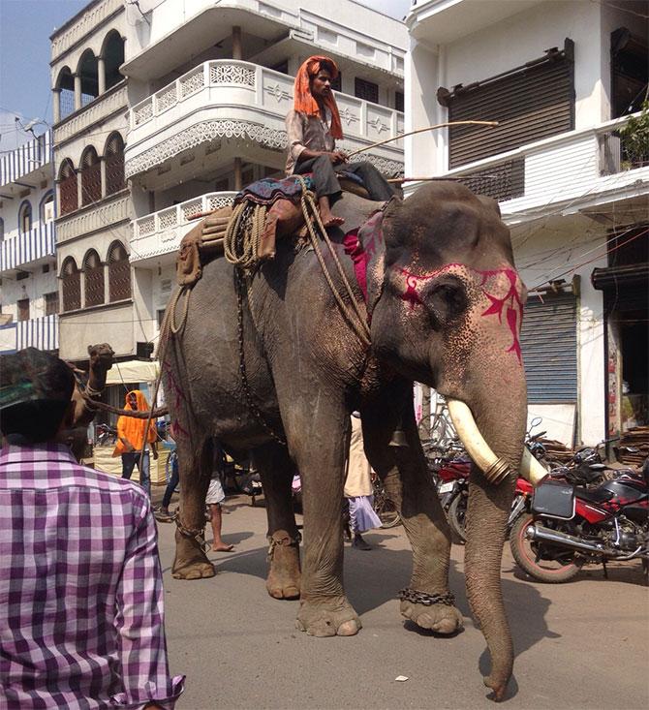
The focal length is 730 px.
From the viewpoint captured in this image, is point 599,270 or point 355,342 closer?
point 355,342

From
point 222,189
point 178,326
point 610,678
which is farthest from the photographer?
point 222,189

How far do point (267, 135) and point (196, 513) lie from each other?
516 inches

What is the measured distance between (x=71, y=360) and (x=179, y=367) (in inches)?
757

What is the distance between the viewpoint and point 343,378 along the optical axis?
159 inches

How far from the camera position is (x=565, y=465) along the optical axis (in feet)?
25.2

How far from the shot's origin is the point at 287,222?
4293 mm

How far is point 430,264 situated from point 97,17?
22.4 meters

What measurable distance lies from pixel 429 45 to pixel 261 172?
6.96 meters

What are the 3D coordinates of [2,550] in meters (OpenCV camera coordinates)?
(-0.74, 0.45, 1.67)

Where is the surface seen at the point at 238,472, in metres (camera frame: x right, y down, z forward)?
(-1.26, 1.72, 10.69)

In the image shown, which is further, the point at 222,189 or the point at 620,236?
the point at 222,189

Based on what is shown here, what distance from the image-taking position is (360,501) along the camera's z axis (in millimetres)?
7168

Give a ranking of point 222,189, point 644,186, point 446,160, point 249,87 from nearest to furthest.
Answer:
1. point 644,186
2. point 446,160
3. point 249,87
4. point 222,189

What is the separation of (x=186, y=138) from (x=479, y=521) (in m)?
15.8

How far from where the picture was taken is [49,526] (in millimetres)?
1701

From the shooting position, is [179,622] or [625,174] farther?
[625,174]

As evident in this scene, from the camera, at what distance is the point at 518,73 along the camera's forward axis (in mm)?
11984

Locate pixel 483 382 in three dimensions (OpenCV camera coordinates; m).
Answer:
(0.71, 0.12, 3.25)

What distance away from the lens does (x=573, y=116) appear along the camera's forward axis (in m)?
11.2

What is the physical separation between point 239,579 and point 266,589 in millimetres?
487

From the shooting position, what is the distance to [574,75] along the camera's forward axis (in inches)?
440

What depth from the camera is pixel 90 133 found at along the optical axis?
22578 millimetres
